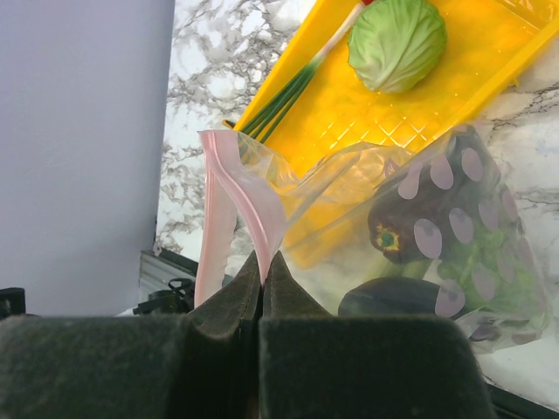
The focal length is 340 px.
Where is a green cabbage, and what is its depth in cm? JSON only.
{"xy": [396, 43], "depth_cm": 34.0}
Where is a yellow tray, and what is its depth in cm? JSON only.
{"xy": [498, 37], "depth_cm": 35.1}
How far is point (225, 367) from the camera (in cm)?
5.0
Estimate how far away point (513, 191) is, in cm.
34.5
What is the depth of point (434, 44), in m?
0.342
